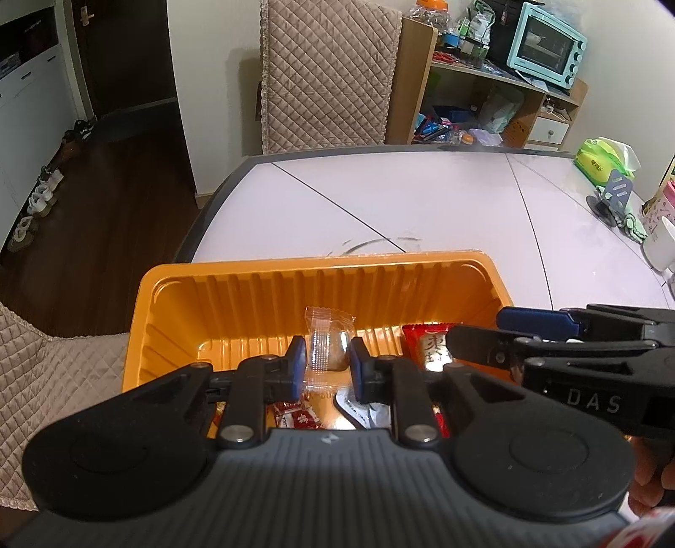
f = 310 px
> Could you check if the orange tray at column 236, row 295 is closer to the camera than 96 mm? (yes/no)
no
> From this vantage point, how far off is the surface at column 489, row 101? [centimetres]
I'd estimate 113.4 cm.
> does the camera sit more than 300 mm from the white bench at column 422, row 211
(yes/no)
yes
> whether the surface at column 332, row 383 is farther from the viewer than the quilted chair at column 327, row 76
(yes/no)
no
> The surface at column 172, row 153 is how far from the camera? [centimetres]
About 167.5 cm.
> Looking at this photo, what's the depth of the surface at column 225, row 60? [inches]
Maybe 36.4 in.
